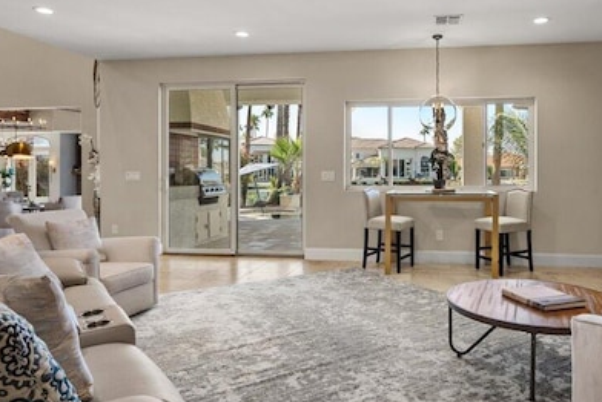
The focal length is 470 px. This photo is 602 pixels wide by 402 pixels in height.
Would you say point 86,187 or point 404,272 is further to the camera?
point 86,187

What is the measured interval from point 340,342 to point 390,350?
35cm

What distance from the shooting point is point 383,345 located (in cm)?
298

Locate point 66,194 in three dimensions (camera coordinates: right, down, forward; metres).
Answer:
(-6.05, -0.21, 13.29)

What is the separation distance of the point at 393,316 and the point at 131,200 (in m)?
4.37

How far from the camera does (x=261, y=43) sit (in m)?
5.60

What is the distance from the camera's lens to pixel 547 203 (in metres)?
5.22

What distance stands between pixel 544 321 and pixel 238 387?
1570 mm

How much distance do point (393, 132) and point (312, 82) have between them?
123 cm

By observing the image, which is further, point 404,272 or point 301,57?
point 301,57

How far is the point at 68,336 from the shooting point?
1570 mm

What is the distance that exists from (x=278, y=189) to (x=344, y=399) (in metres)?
4.73

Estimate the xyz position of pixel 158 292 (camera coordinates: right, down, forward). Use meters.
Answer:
(-1.26, 0.82, 4.51)

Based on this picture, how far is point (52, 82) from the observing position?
341 inches

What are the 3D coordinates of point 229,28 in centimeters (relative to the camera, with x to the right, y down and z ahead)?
(-73, -183, 503)

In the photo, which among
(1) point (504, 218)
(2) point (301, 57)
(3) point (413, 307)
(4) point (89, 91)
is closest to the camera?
(3) point (413, 307)

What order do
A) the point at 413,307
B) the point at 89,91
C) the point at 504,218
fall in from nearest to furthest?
the point at 413,307
the point at 504,218
the point at 89,91

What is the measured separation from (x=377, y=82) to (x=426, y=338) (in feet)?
11.9

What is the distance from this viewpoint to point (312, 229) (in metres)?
6.06

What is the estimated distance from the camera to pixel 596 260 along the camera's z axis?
5073 millimetres

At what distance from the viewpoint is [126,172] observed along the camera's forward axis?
21.8ft

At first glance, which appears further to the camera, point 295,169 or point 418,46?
point 295,169

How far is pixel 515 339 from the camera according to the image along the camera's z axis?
2953mm
